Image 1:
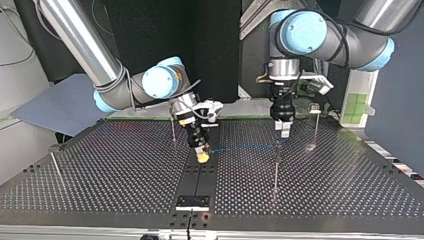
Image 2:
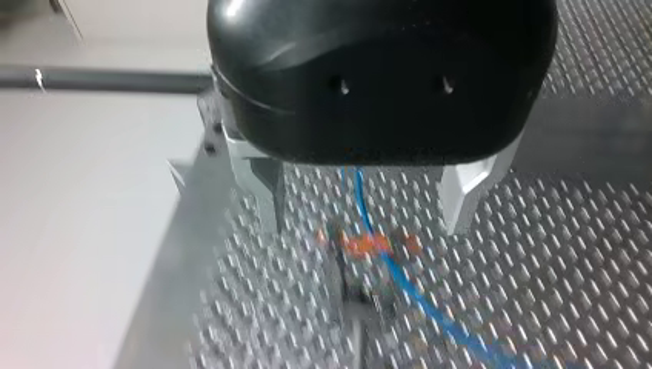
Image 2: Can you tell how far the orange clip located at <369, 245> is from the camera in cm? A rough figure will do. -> 38cm
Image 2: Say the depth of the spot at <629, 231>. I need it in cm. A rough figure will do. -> 38cm
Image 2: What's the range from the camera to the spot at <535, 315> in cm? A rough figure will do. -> 34cm
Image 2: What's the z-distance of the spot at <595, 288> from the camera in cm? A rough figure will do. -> 35cm
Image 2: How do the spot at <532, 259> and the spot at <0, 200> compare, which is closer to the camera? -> the spot at <532, 259>
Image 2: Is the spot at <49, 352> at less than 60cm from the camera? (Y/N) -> N
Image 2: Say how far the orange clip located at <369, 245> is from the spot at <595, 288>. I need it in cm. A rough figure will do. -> 17cm
